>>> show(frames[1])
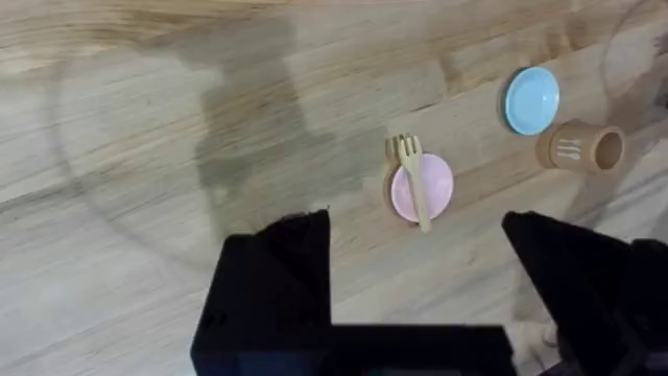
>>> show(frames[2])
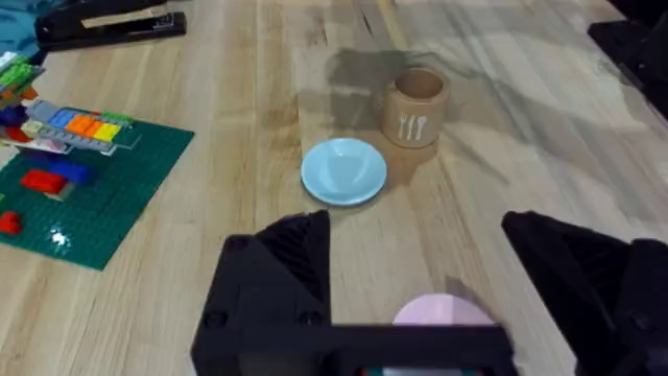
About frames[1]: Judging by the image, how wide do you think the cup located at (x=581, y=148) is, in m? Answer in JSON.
{"value_m": 0.064}
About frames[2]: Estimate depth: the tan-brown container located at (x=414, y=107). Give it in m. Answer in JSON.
{"value_m": 0.339}
